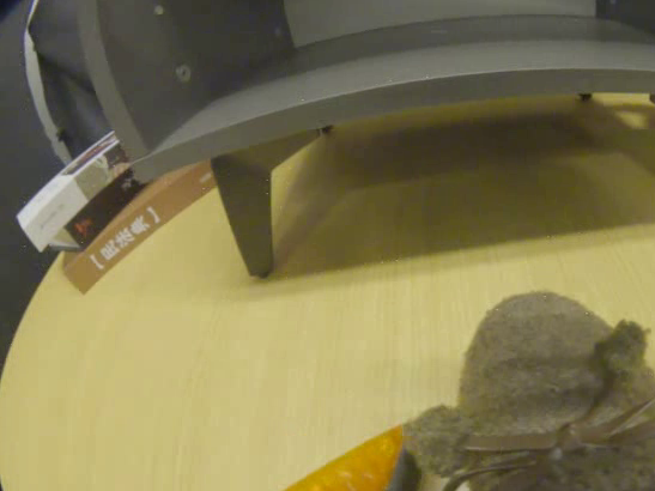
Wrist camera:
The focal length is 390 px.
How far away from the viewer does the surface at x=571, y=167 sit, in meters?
0.28 m from the camera.
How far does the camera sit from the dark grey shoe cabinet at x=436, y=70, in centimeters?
Around 16 cm.
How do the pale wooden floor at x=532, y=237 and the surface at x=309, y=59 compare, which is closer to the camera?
The pale wooden floor at x=532, y=237 is the nearer one.
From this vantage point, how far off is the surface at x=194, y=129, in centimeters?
21 cm or so.
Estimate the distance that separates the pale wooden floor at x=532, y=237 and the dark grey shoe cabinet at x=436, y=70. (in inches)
About 6 in apart.
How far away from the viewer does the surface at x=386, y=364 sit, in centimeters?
Approximately 20 cm.
